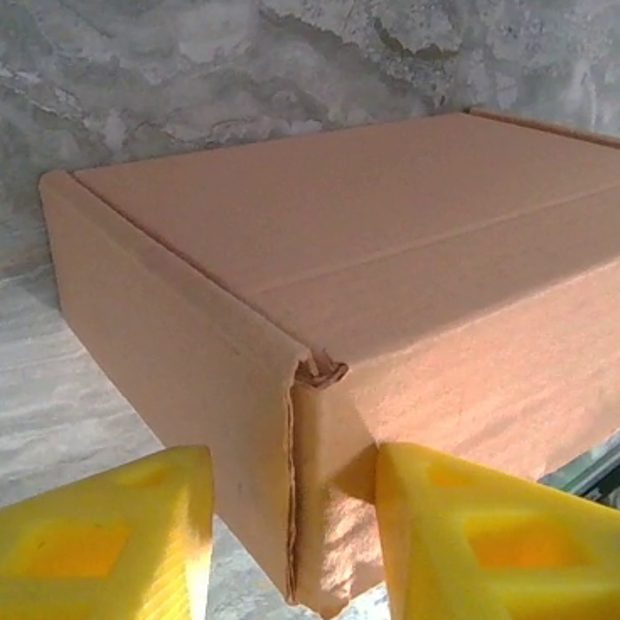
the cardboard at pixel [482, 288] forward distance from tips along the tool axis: 2.2 cm
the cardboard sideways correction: right by 3.0 cm
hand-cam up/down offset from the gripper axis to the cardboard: up by 1.8 cm
